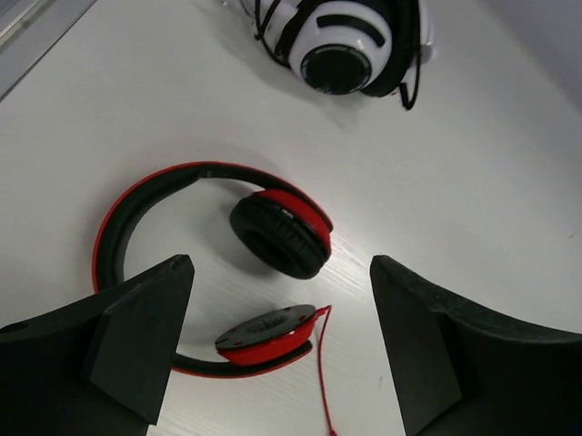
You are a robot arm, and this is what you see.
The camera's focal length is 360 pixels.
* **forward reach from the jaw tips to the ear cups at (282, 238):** 8.5cm
